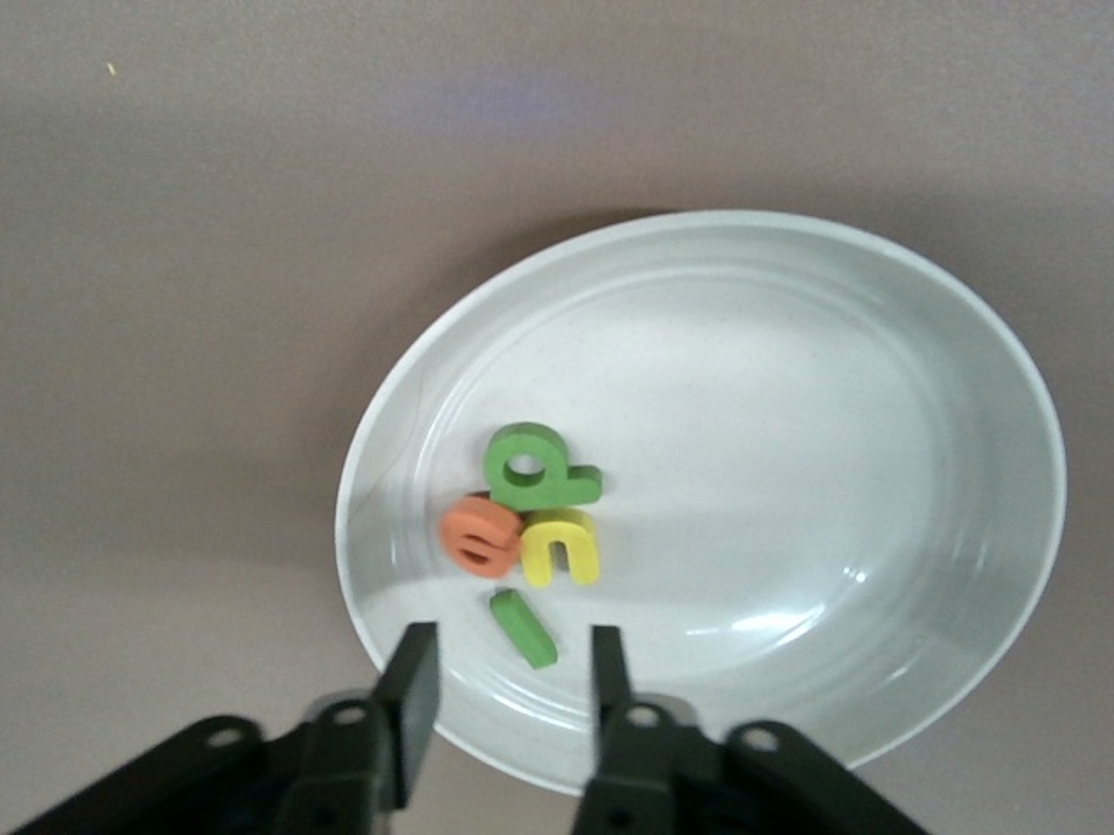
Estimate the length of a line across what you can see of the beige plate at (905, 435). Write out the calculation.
Physical span ~ 19.0 cm
Edges: (335, 533), (1064, 460)
Span in pixels = sqrt((1064 - 335)**2 + (533 - 460)**2) = 733 px
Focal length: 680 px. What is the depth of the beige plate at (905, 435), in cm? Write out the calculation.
Depth = focal length * physical span / span in pixels = 680 * 19.0 / 733 = 17.6 cm
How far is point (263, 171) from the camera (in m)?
0.17
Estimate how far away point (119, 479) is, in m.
0.21
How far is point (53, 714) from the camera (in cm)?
25.2
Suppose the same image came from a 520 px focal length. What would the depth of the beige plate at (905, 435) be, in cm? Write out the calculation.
Depth = focal length * physical span / span in pixels = 520 * 19.0 / 733 = 13.5 cm
